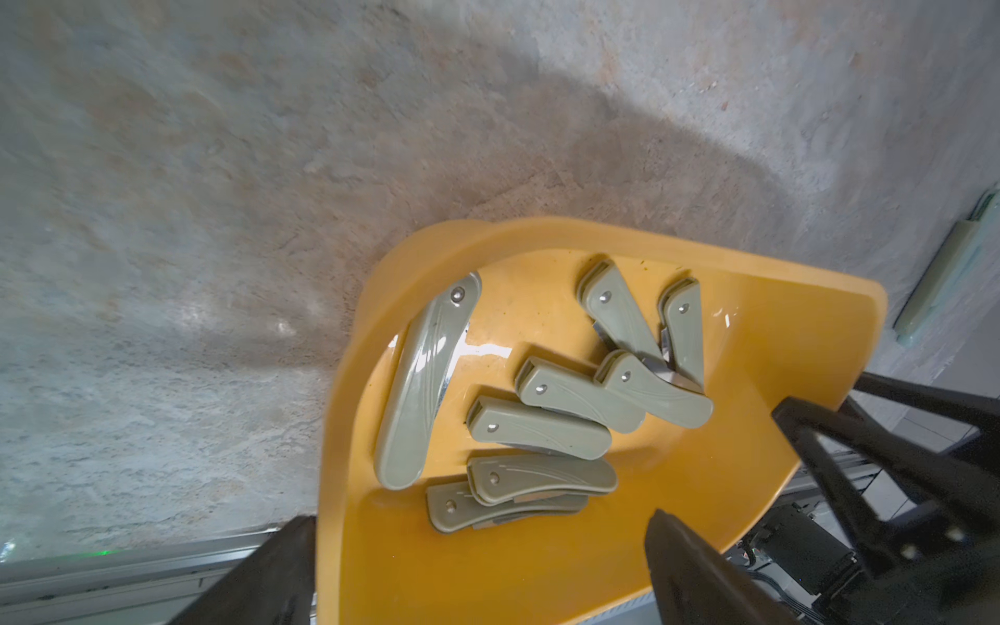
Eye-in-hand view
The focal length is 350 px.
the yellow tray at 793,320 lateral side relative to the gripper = right
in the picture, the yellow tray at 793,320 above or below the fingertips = above
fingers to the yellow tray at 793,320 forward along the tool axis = 9.9 cm
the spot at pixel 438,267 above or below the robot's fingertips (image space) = above
